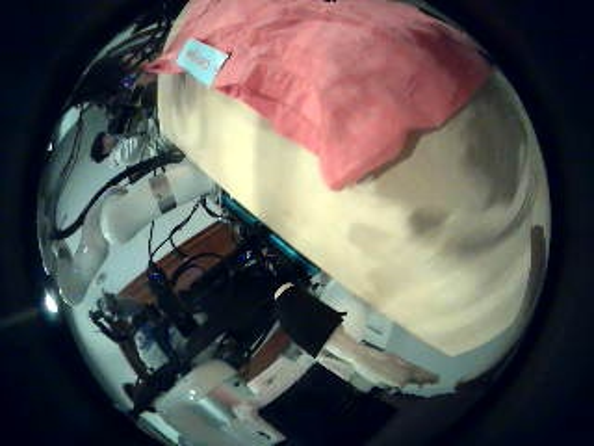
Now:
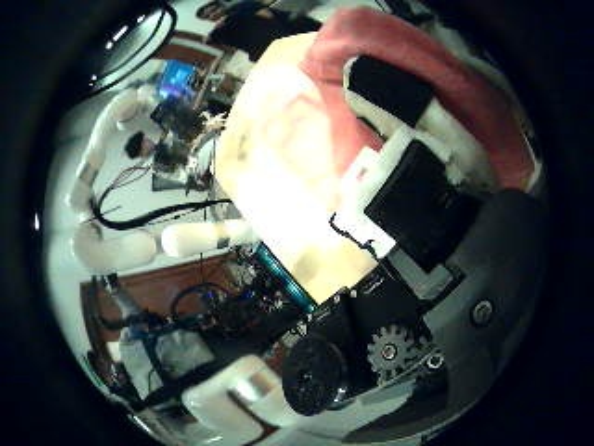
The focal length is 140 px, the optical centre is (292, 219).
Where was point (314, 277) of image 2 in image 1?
[290, 214]
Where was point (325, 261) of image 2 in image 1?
[299, 170]
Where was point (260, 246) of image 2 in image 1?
[223, 190]
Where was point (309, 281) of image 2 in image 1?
[284, 223]
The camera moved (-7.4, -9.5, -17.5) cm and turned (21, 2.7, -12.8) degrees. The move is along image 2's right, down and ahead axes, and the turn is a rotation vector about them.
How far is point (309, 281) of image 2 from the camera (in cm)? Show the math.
In image 1: (284, 223)
Lens distortion: small
With the camera's turn undone = (284, 223) rotated by (-21, -2.7, 12.8) degrees = (270, 274)
Parallax in x = 270 - 309 = -39 px
Pixels from centre = 270 - 292 = -22 px
Depth = (focal length * move right - pixels from centre * move ahead) / parallax = (140 * (-7.4) - (-22) * (-17.5)) / (-39) = (-1036 - 385) / (-39) = -1421 / (-39) = 36.4 cm
